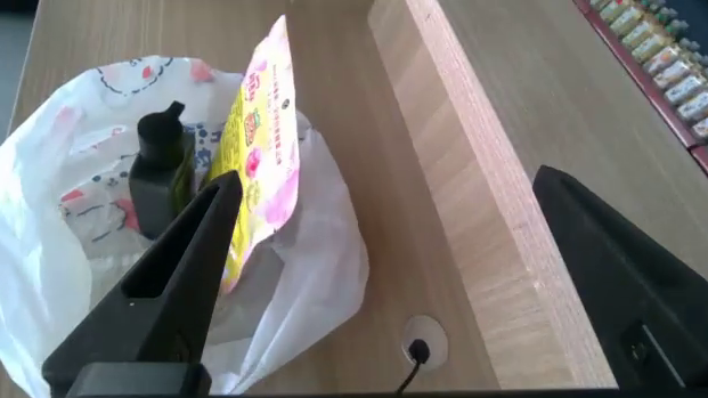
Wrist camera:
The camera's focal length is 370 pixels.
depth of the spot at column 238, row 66 Roughly 481 mm.
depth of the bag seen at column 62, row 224 Roughly 238 mm.
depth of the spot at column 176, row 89 Roughly 337 mm.
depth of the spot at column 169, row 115 Roughly 288 mm.
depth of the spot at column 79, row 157 Roughly 280 mm.
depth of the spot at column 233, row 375 Roughly 278 mm.
